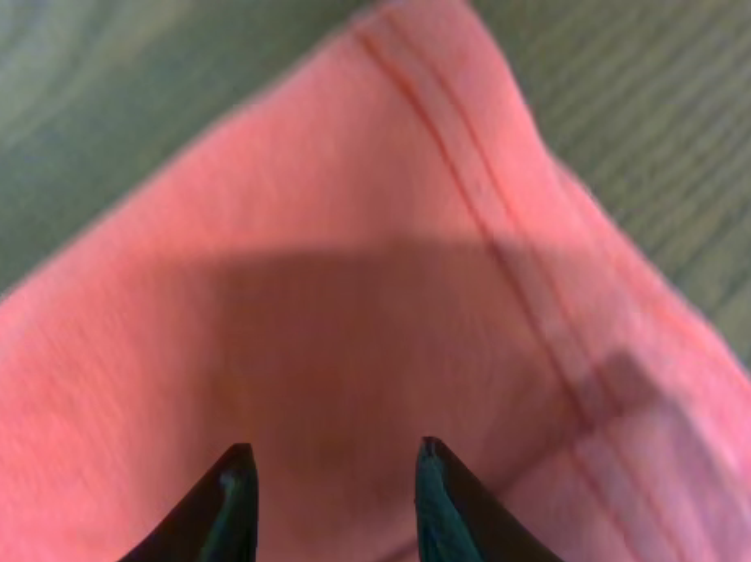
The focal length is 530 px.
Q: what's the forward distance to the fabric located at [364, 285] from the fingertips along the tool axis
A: It's 3.4 cm.
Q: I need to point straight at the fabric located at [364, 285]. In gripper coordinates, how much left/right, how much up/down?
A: Move 0.7 cm right and 2.4 cm up.
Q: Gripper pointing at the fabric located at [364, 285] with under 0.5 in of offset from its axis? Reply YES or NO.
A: NO
